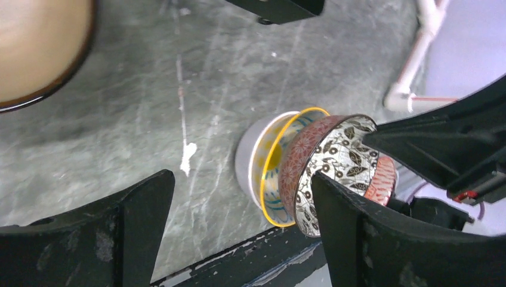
Along the tool axis, the leaf-patterned bowl at (343, 158) sits beyond the tool tip by 0.080 m.
The axial distance from the jaws to the white bowl at (253, 147) is 0.067 m.
